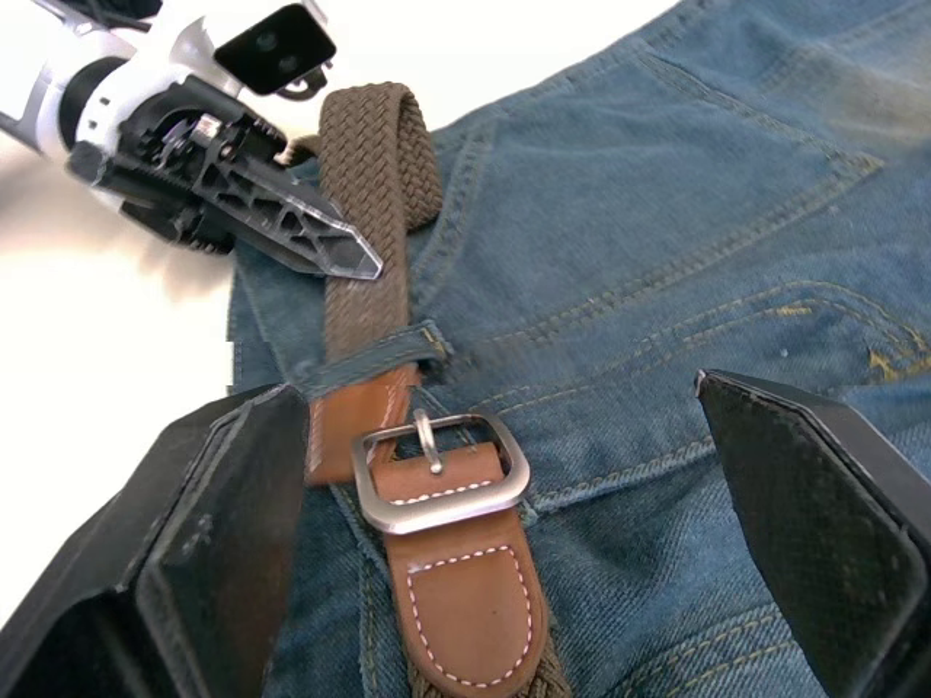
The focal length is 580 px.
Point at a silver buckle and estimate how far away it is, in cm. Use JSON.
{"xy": [399, 519], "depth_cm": 12.7}
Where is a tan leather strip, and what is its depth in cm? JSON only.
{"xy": [463, 578], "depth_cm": 12.3}
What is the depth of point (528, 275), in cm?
22.0
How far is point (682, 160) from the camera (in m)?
0.252
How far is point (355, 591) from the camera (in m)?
0.145
